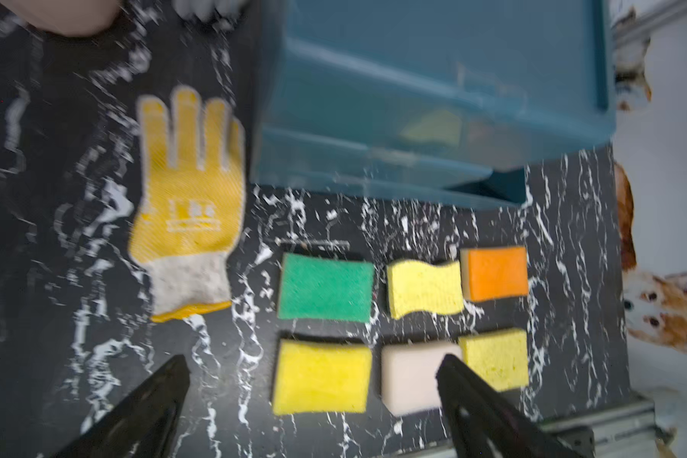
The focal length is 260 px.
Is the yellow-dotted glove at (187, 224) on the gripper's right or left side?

left

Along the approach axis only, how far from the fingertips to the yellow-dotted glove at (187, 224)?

17.8 cm

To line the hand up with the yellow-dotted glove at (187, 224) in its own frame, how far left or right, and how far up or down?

13.4 cm left, 3.5 cm down

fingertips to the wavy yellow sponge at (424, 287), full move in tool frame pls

14.7 cm right, 13.8 cm down, 20.8 cm forward

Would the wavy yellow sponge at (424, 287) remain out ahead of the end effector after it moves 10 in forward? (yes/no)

no

